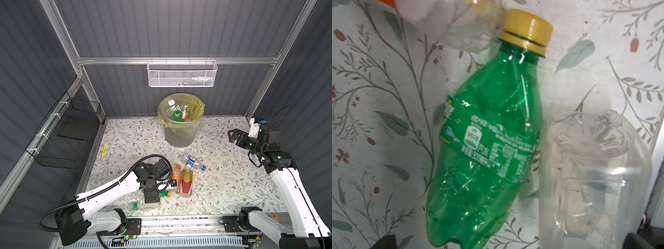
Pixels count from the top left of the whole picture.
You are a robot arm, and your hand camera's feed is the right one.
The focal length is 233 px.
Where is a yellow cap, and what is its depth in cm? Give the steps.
Position in the image: (527, 30)
Edge pixels: (505, 21), (549, 40)
Apparent size = sqrt((549 - 505)^2 + (40 - 21)^2) = 48 px
Real size ≈ 2.8 cm
Distance = focal length * real size / apparent size = 233 * 2.8 / 48 = 13.6 cm
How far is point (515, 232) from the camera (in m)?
0.219
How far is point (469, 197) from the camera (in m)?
0.155
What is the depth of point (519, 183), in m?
0.148
